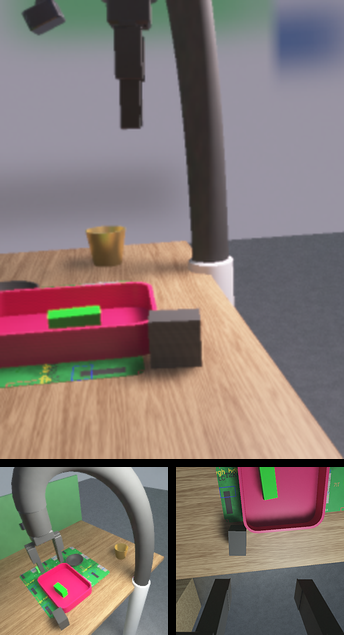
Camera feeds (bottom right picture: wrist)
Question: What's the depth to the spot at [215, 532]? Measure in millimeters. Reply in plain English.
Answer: Measured from the camera, the spot at [215, 532] is 418mm away.

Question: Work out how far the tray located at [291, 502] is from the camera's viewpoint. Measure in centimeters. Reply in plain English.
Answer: From where the picture was taken, the tray located at [291, 502] is about 39.8cm away.

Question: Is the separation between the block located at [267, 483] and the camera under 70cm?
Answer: Yes.

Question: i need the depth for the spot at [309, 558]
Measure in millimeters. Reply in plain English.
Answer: The depth of the spot at [309, 558] is 472mm.

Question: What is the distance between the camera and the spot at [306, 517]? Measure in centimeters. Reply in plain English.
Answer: The estimated depth of the spot at [306, 517] from the camera is 41.7cm.

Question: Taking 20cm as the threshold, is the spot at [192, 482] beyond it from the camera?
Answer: Yes.

